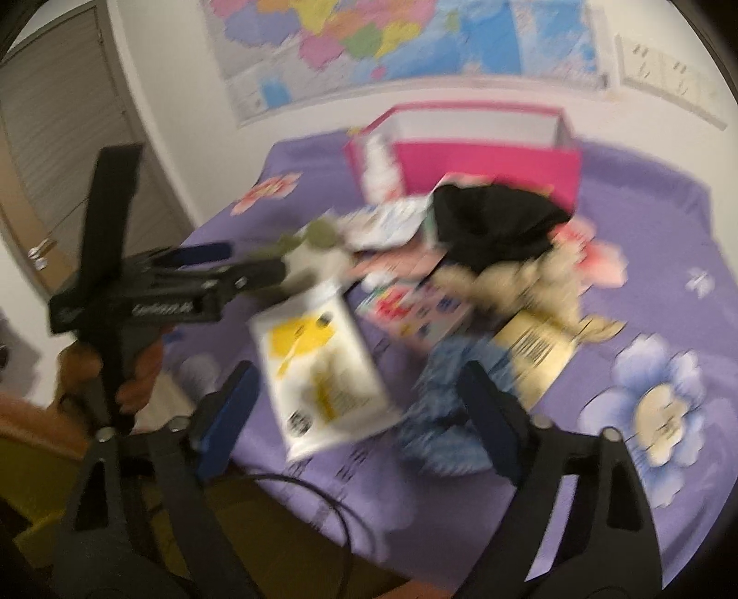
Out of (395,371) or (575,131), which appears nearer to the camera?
(395,371)

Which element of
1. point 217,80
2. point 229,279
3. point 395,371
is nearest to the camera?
point 229,279

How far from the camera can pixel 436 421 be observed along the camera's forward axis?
0.15 metres

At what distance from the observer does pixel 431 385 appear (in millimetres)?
154

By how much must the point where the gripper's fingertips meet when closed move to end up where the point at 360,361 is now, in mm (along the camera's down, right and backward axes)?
(15, 0, -67)

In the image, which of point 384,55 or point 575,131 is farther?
point 384,55

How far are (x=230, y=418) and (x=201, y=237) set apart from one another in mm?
490

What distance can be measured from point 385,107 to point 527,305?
1.633ft

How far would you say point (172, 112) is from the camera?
85.3 centimetres

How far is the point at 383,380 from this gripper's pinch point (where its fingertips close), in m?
0.08

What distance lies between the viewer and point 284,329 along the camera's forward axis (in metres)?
0.23

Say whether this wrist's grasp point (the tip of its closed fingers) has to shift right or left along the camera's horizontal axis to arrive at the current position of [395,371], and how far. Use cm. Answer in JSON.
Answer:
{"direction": "right", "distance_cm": 2.6}

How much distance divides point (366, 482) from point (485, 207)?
18.7 cm

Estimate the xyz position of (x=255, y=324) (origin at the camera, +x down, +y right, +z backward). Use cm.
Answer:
(3.0, -8.9, -23.3)

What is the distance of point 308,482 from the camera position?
0.15 meters

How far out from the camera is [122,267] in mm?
122

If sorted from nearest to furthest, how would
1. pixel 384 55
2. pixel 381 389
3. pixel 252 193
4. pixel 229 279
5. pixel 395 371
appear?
pixel 229 279 < pixel 381 389 < pixel 395 371 < pixel 384 55 < pixel 252 193

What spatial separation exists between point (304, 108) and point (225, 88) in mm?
336

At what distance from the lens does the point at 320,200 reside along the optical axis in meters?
0.45

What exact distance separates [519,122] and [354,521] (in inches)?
19.95

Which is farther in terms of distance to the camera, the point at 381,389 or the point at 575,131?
the point at 575,131

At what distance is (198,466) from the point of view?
63 millimetres

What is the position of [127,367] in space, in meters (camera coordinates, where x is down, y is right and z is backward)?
(0.052, -0.152, -0.136)

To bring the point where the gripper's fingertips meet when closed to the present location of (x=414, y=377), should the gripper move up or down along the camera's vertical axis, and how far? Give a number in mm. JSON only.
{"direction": "down", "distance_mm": 27}

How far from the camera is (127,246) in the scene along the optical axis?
3.451 feet

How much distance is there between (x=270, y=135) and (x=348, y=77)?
0.33 metres

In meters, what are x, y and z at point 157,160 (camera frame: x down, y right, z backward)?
(-0.665, -1.037, -1.084)
